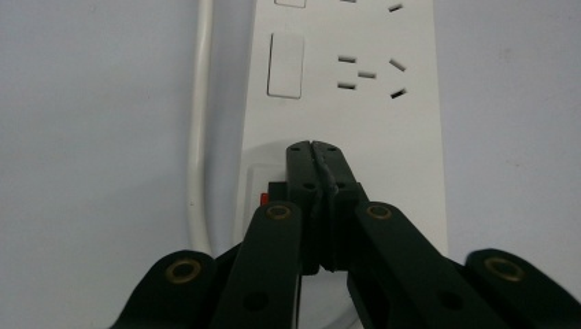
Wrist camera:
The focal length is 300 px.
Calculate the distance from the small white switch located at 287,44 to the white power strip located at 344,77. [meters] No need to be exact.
0.03
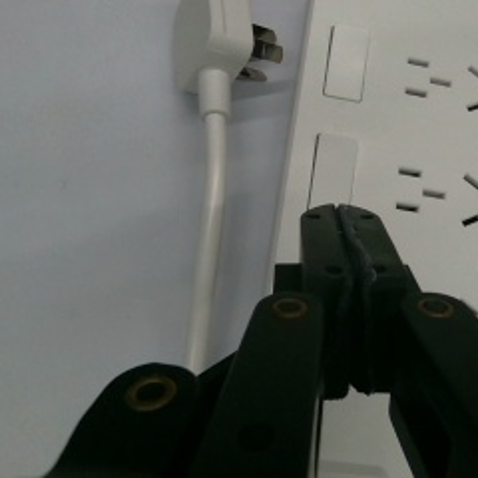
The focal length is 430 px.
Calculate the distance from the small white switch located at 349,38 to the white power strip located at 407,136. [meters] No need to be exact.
0.04
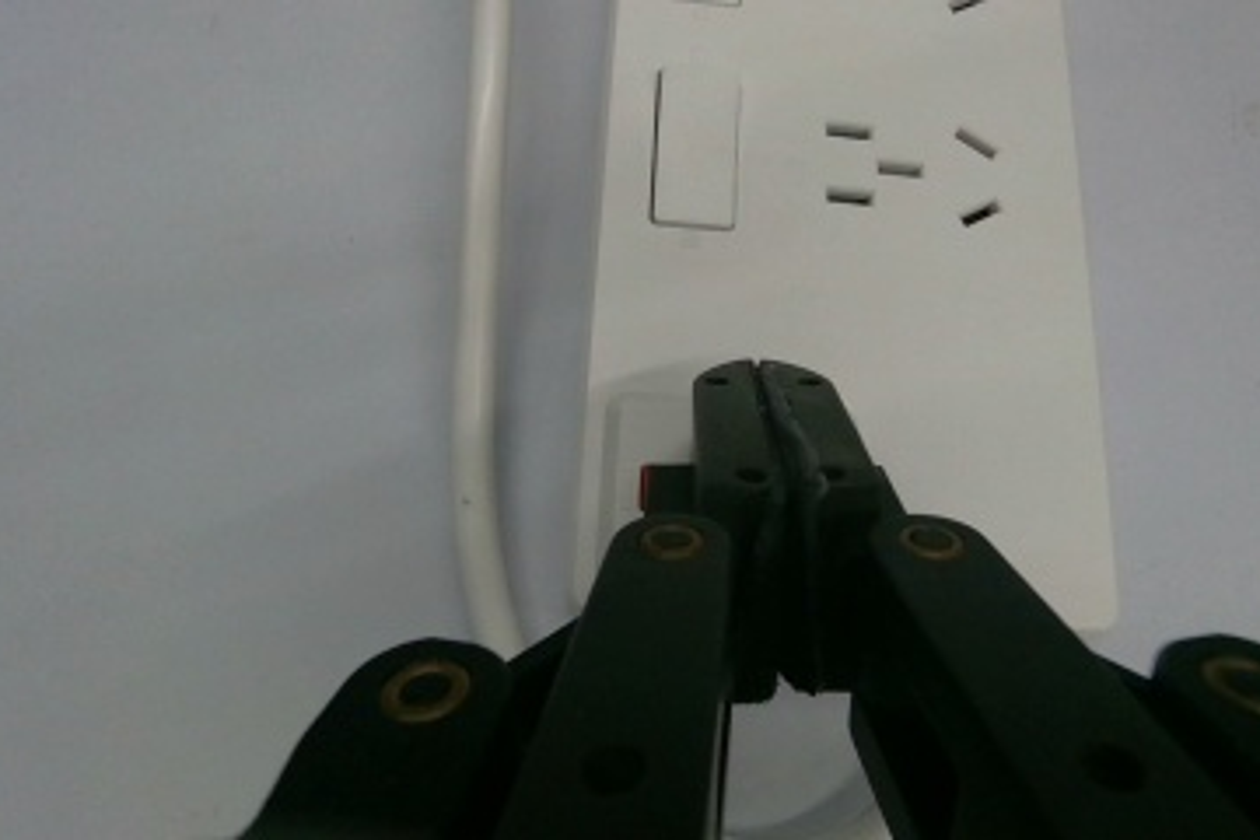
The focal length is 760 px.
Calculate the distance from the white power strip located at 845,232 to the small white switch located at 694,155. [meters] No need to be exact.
0.03
